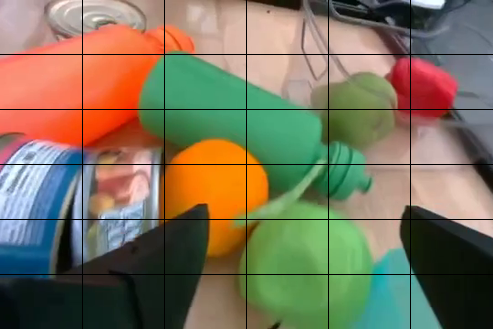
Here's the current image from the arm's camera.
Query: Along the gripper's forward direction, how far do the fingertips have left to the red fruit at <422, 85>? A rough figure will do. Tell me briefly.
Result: The red fruit at <422, 85>: 25 cm.
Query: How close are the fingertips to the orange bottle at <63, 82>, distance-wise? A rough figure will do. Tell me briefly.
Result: It's 18 cm.
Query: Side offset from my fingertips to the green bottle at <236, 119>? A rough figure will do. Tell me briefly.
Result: Just about 4 cm left.
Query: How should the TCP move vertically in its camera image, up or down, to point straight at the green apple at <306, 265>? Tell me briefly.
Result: Go down to aim at the green apple at <306, 265>.
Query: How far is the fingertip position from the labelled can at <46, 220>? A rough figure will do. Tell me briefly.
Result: Looks like 10 cm.
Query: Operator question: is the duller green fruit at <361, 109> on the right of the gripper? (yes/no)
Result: yes
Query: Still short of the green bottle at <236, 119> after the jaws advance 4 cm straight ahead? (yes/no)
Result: yes
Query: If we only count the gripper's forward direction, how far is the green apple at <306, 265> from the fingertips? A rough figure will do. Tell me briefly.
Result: 3 cm along the approach axis.
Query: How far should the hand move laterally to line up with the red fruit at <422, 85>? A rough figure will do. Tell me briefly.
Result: About 16 cm right, I think.
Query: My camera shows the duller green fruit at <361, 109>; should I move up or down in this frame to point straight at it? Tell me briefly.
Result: Up, toward the duller green fruit at <361, 109>.
